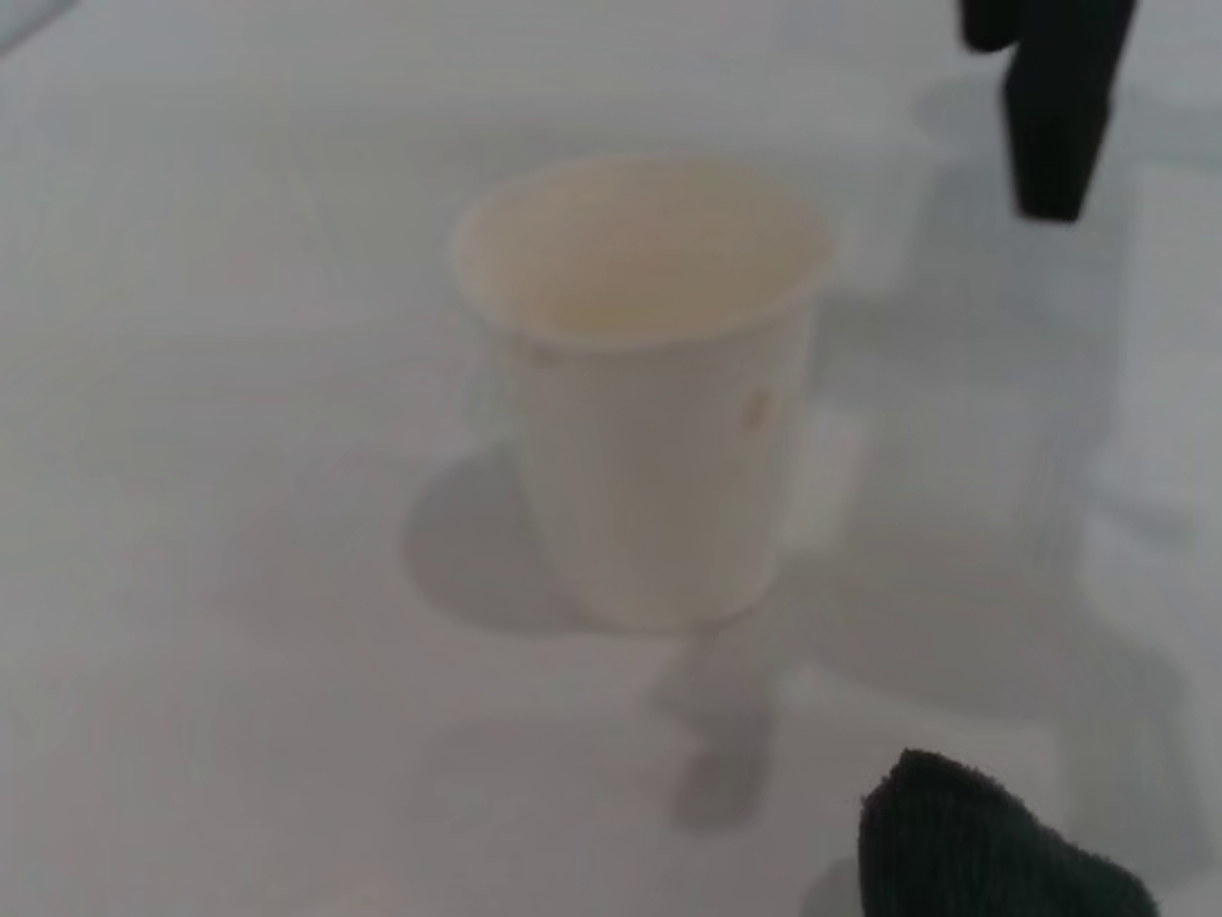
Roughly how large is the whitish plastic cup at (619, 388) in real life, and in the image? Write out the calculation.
Real size ≈ 9.3 cm
Edge pixels: (587, 607), (654, 155)
Size in pixels = √((654 − 587)² + (607 − 155)²) = 457 px
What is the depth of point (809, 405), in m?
0.35
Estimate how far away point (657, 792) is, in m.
0.26
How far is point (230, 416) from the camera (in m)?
0.34
